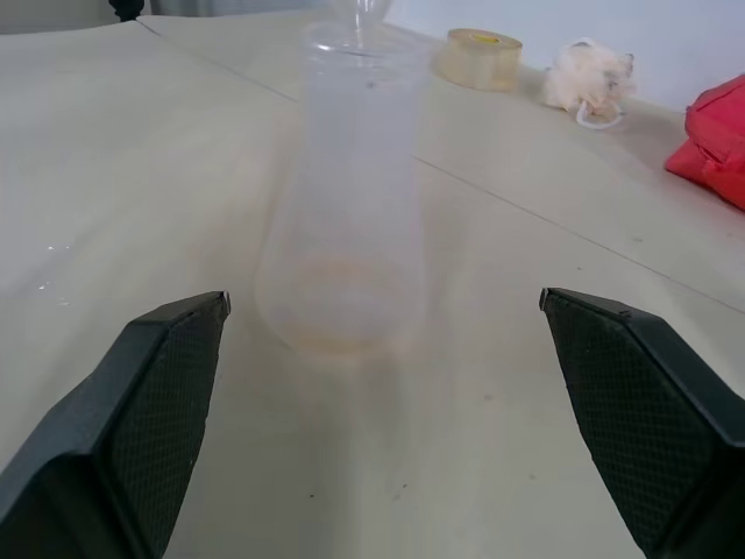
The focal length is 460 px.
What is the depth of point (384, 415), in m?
0.198
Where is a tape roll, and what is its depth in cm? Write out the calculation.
Pixel: (477, 58)
Edge pixels: (440, 53), (517, 66)
Span in pixels = sqrt((517 - 440)^2 + (66 - 53)^2) = 78 px
Real span ≈ 10.0 cm
Distance from the camera = focal length * real span / span in pixels = 460 * 10.0 / 78 = 59.0 cm
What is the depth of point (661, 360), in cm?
6.6
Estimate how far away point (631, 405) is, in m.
0.071
